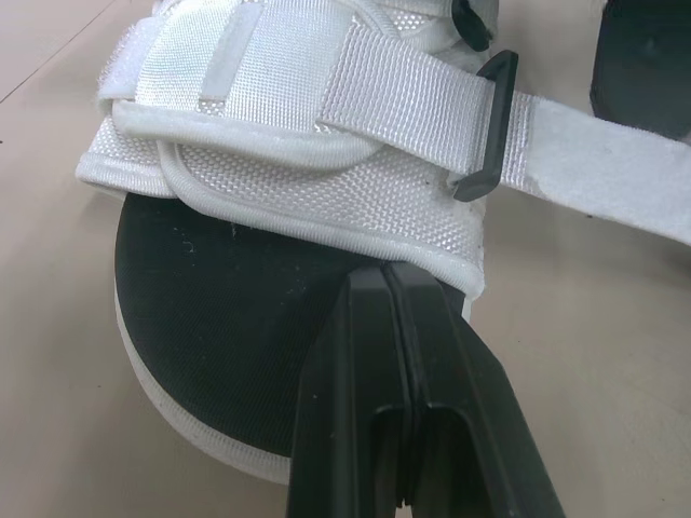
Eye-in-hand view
distance camera to pixel (669, 301)	112 mm
depth reading for pixel (330, 171)	98 mm
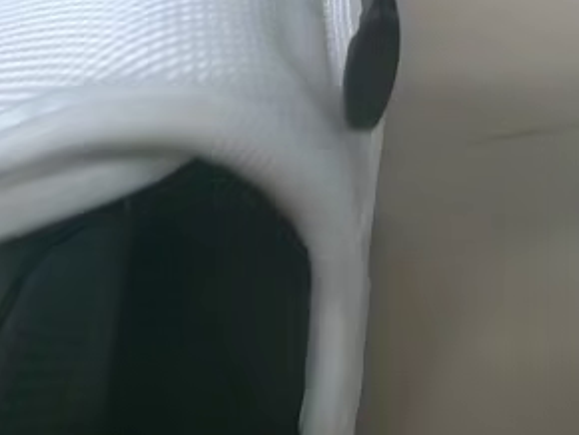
distance camera to pixel (498, 176)	145 mm
depth reading for pixel (36, 28)	93 mm
